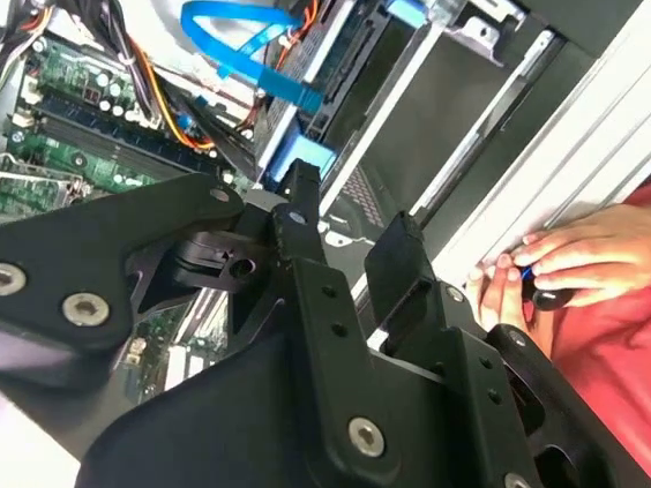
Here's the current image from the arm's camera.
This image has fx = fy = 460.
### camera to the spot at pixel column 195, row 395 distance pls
Around 6.7 cm

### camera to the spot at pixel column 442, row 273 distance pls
Around 50.3 cm

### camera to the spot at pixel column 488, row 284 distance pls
Around 50.4 cm

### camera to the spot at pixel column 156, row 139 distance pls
Around 34.1 cm

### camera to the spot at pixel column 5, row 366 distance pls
Around 6.2 cm

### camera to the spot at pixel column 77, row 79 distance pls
Around 31.7 cm

